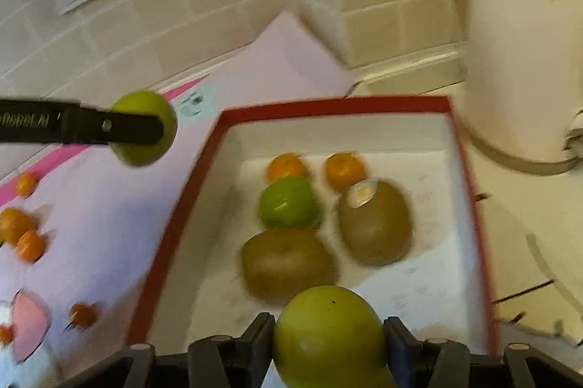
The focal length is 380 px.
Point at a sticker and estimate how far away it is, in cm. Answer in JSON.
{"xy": [360, 194], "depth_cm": 26.8}
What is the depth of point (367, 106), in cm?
32.3
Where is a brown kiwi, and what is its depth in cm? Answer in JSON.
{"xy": [283, 261], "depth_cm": 24.7}
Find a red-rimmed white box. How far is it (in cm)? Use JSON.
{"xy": [194, 295], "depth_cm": 29.0}
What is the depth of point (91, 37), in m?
0.391
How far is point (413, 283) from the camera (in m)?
0.274
